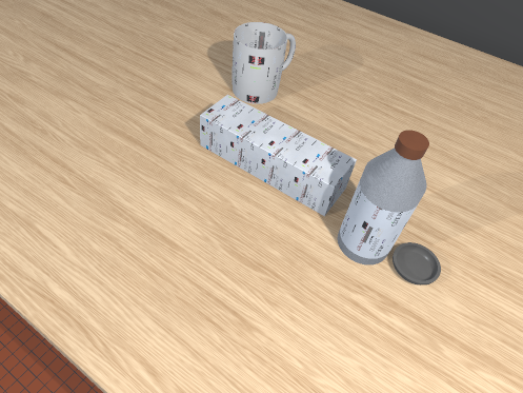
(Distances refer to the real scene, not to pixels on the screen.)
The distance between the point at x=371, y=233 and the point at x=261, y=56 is 33.3cm.
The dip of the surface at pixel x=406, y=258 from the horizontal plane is 0 deg.
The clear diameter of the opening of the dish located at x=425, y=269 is 5.1cm.
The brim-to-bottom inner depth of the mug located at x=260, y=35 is 10.0cm.
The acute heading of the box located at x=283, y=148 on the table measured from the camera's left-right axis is 34 deg.
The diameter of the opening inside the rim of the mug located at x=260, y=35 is 8.4cm.
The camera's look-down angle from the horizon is 49 deg.
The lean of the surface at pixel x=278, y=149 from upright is 89 deg.
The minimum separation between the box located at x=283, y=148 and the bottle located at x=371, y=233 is 2.7cm.
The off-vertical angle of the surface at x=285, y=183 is 0 deg.
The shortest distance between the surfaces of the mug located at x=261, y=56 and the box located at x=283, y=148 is 6.8cm.
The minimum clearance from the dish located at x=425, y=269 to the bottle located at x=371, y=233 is 0.5cm.
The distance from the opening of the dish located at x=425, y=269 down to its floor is 0.9cm.
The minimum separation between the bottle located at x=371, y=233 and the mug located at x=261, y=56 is 27.2cm.
